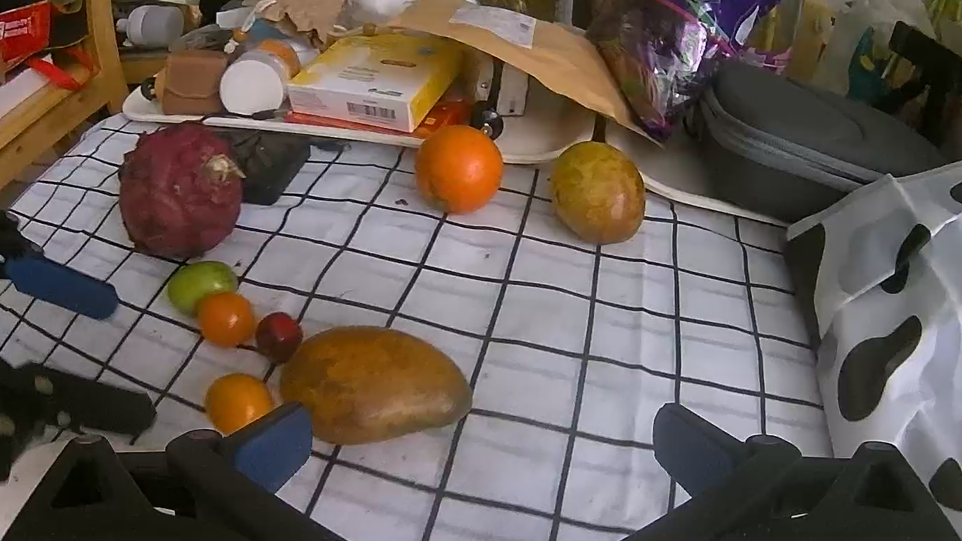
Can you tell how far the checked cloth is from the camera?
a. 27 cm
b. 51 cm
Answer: a.
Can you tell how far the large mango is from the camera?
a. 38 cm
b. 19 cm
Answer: b.
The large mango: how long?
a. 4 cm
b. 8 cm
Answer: b.
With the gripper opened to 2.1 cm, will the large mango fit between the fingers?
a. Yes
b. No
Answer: b.
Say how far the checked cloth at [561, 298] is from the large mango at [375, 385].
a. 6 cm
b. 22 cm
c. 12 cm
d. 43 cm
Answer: c.
